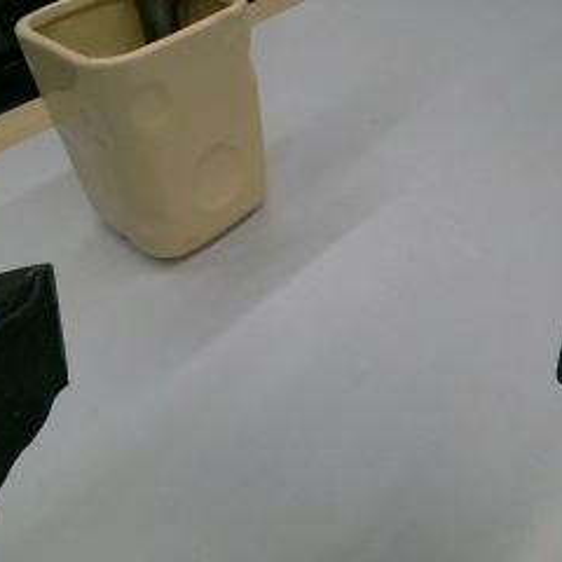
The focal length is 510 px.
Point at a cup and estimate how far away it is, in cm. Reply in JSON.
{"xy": [158, 120], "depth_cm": 20.4}
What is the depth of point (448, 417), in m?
0.194
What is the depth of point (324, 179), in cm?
30.2
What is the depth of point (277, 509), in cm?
17.6
